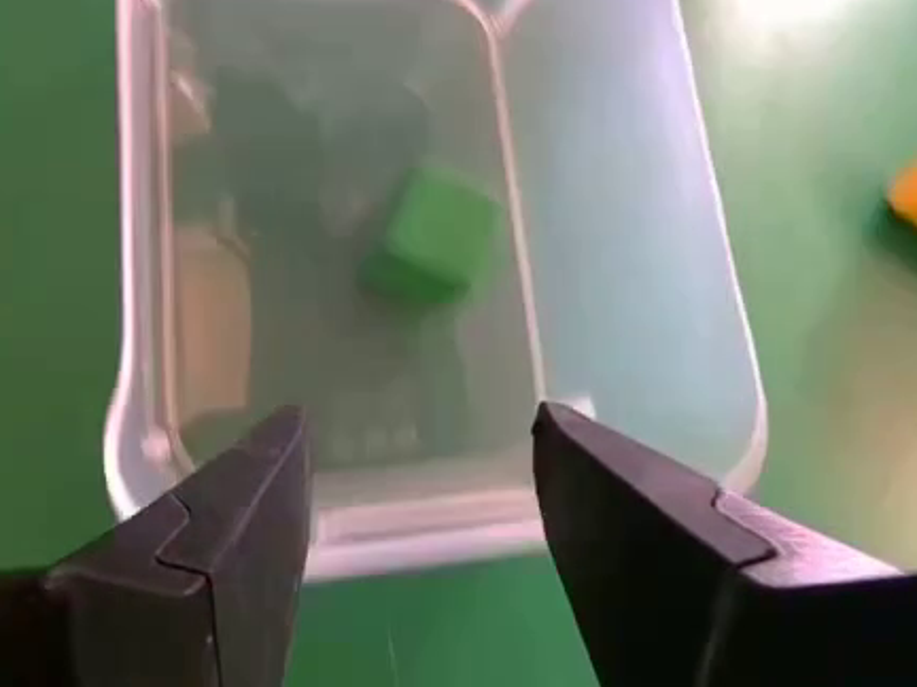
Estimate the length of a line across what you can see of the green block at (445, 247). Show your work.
True size ≈ 3.1 cm
Endpoints: (388, 218), (486, 268)
Size in the image = √((486 − 388)² + (268 − 218)²) = 110 px
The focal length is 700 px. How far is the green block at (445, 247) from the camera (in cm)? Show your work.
Distance = focal length × true size ÷ size in the image = 700 × 3.1 ÷ 110 = 19.7 cm
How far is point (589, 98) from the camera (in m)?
0.204
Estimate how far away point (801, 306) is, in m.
0.262
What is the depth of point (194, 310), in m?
0.203
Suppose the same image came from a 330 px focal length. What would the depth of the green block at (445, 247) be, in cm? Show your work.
Distance = focal length × true size ÷ size in the image = 330 × 3.1 ÷ 110 = 9.3 cm
